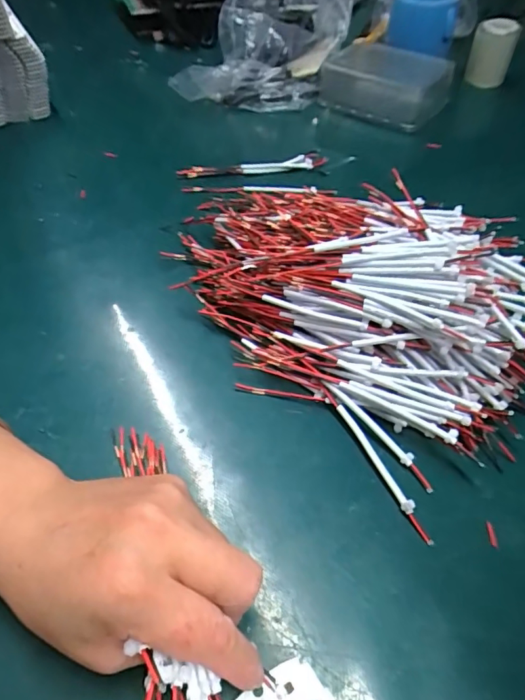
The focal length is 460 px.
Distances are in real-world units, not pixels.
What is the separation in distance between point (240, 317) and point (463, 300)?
5.92 inches

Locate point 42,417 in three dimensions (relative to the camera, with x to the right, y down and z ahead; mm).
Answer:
(-142, 43, 298)

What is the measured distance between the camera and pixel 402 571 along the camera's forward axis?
244mm

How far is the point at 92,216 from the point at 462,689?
438 mm

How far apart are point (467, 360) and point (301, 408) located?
4.33 inches

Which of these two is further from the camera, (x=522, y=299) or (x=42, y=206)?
(x=42, y=206)

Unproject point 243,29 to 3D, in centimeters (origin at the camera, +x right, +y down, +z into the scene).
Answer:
(-2.5, -42.1, 61.2)

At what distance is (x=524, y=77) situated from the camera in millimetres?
646

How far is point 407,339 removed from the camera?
296mm

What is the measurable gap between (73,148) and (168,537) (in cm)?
49.4

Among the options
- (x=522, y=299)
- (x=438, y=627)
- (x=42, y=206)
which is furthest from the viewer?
(x=42, y=206)

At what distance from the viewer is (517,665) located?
21.7 centimetres

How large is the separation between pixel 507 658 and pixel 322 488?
11.6cm

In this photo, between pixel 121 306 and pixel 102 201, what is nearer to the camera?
pixel 121 306

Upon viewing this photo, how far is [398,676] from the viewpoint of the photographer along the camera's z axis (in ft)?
0.704

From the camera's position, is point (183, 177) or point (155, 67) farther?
point (155, 67)

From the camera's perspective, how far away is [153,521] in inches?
7.18

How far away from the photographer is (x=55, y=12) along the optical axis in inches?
35.73

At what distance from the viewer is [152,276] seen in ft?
1.262

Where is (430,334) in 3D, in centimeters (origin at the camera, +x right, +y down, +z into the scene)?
(10.4, -0.9, 28.6)

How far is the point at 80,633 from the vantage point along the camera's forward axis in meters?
0.176

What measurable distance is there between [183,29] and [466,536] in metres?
0.714

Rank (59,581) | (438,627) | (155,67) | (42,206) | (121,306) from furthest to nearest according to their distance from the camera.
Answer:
1. (155,67)
2. (42,206)
3. (121,306)
4. (438,627)
5. (59,581)
